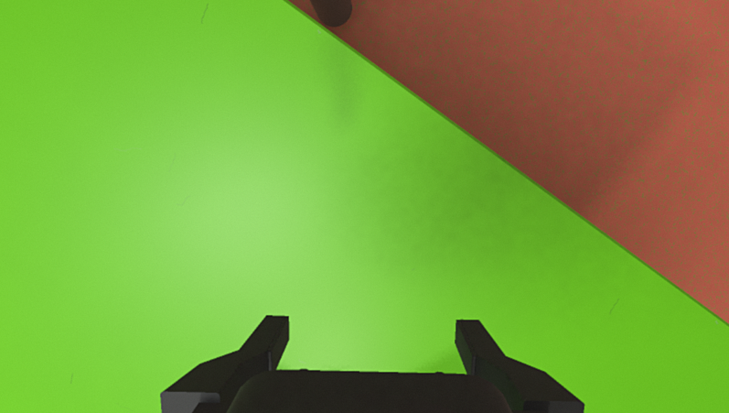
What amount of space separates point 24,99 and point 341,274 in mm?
240

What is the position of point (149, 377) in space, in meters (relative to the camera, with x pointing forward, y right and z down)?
(0.299, -0.160, 0.128)

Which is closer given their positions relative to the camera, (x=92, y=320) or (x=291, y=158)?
(x=291, y=158)

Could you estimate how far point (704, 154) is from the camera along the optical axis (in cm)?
101.0

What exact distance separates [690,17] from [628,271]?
1.04 m

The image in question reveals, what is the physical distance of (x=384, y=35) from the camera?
98.8cm

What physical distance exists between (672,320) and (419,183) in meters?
0.20

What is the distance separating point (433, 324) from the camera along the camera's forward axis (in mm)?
283

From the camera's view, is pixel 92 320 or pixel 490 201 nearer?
pixel 490 201

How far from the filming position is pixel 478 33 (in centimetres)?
98.0

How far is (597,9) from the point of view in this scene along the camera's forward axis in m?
0.96

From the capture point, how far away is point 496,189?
265mm

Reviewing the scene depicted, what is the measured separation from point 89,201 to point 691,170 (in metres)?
1.28

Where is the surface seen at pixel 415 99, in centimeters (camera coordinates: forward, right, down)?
(25.7, 3.3, -6.9)

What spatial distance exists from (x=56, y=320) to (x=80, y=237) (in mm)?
68

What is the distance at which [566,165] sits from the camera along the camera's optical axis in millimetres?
1027

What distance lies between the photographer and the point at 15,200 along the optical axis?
27.8 centimetres

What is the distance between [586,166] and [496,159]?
91.1 centimetres

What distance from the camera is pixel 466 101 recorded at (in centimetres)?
100.8

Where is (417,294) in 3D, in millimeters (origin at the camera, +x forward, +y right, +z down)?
(280, 38, 62)
